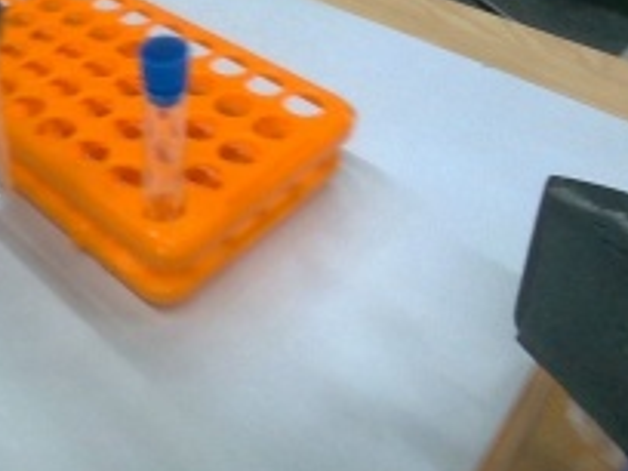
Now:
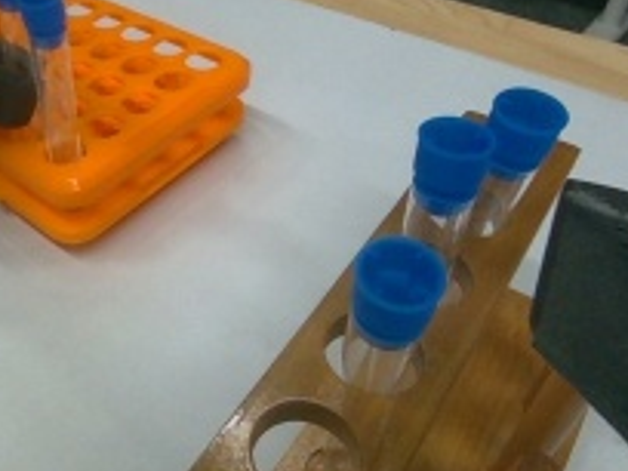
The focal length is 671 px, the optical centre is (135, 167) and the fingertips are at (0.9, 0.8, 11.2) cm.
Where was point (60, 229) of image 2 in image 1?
[149, 286]
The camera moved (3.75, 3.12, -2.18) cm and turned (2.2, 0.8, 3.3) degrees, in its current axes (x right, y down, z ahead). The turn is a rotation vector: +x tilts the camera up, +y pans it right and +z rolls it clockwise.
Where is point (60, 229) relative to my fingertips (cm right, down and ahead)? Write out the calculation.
In image 1: (149, 286)
Lens distortion: small
Without the rotation = (149, 286) rotated by (-2.2, -0.8, -3.3) degrees = (147, 312)
Parallax in x = 147 - 60 = 87 px
Pixels from centre = 147 - 135 = 12 px
Depth = (focal length * move right - pixels from centre * move ahead) / parallax = (671 * 3.75 - 12 * (-2.18)) / 87 = (2516.25 - (-26.16)) / 87 = 2542.41 / 87 = 29.2 cm
Right of the camera = (x - centre x) * depth / focal length = (60 - 135) * 29.2 / 671 = -3.3 cm
Down from the camera = (y - centre y) * depth / focal length = (229 - 167) * 29.2 / 671 = 2.7 cm
Offset = (right, down, depth) - fingertips = (-3.3, 2.7, 29.2) - (0.9, 0.8, 11.2) = (-4.2, 1.9, 18.0) cm
Is that point where the fingertips would close? no
